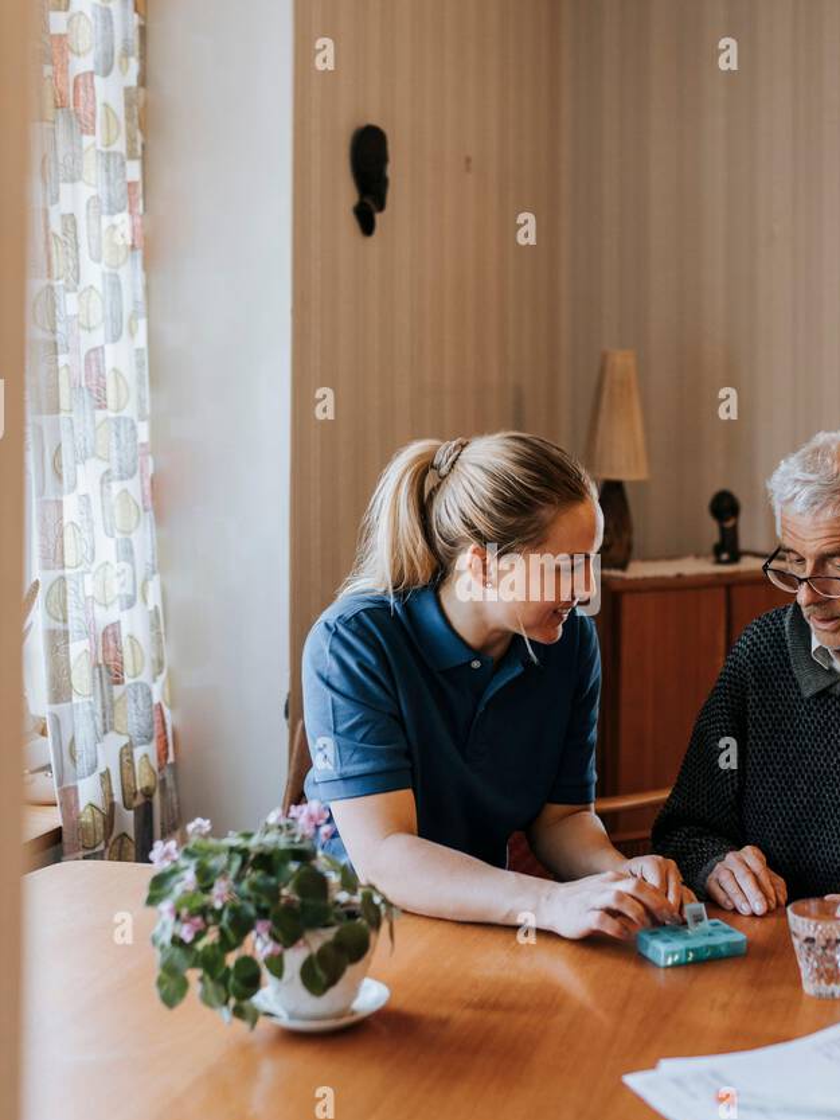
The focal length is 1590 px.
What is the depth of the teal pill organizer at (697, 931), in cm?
164.0
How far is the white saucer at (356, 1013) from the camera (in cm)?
140.8
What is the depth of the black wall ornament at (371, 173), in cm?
305.3
